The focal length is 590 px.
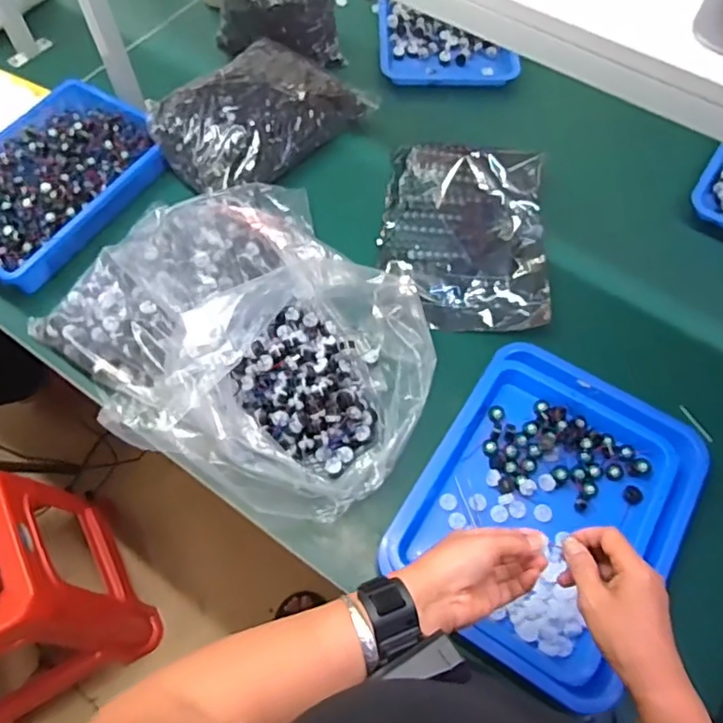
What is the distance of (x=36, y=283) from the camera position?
891mm

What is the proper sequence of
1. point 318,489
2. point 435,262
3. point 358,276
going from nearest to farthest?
1. point 318,489
2. point 358,276
3. point 435,262

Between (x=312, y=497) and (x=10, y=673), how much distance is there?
3.694 feet

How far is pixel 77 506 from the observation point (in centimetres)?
130.2

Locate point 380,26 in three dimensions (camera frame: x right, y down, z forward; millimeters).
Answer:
(37, -651, 1157)

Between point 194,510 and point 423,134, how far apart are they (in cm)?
97.6

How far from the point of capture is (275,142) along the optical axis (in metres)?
0.949

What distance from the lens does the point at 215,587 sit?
1.383 m

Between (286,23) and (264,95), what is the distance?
0.206 metres

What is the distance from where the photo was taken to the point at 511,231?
93.0cm

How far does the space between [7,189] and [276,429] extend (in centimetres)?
60.9

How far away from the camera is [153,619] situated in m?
1.354

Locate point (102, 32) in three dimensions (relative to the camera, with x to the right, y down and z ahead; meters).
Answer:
(-0.404, -0.513, 0.923)

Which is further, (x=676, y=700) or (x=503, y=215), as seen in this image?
(x=503, y=215)

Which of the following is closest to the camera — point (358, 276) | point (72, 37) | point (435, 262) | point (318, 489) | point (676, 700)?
point (676, 700)

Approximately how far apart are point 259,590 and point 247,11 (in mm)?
1198

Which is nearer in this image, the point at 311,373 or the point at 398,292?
the point at 311,373

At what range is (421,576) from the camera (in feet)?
1.496

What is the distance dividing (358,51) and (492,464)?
34.12 inches

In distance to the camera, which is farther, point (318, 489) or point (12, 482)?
point (12, 482)

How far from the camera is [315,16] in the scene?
3.546ft

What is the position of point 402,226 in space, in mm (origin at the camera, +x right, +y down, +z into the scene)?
(64, -213, 939)

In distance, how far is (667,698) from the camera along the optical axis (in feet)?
1.398
